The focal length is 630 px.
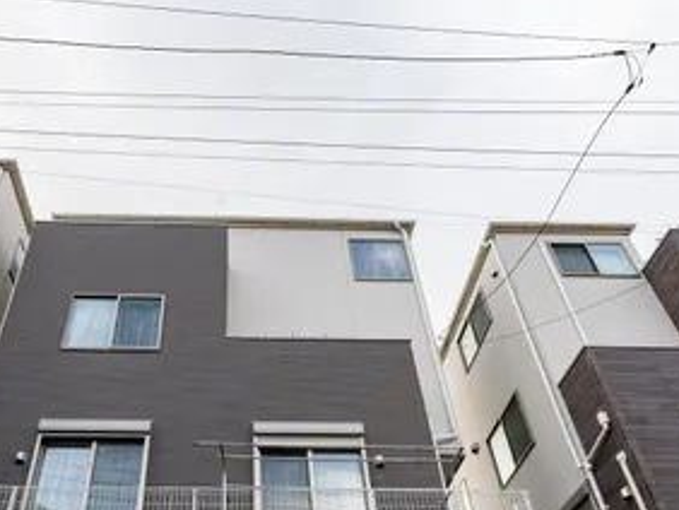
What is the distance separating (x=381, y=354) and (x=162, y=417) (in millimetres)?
3321

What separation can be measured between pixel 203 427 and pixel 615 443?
5887 millimetres

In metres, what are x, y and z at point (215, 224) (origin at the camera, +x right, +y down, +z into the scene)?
(-2.44, -0.54, 11.98)

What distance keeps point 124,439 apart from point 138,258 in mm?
3685

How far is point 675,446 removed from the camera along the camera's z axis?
9331 millimetres

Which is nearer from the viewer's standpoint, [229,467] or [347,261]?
[229,467]

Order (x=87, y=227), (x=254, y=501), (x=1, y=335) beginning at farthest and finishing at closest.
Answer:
1. (x=87, y=227)
2. (x=1, y=335)
3. (x=254, y=501)

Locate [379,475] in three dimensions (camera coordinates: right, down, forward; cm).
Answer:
(48, 285, 797)

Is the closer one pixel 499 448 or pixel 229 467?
pixel 229 467

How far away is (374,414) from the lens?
28.2 feet

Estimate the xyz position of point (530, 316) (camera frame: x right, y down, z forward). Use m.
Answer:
(3.46, 1.23, 12.39)

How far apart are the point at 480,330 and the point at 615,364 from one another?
415 cm

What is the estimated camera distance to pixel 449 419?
361 inches

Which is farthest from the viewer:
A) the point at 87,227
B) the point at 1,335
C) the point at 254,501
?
the point at 87,227

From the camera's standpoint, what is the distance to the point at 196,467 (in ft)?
25.2

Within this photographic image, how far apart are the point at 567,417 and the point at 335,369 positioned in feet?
13.2

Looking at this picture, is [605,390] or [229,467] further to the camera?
[605,390]

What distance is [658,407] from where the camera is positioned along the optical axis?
979 centimetres

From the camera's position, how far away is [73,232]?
10.8 metres

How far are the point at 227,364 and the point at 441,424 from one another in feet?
10.5

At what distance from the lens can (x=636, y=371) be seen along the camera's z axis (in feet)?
33.5

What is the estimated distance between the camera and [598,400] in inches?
394

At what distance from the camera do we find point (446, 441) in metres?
8.77
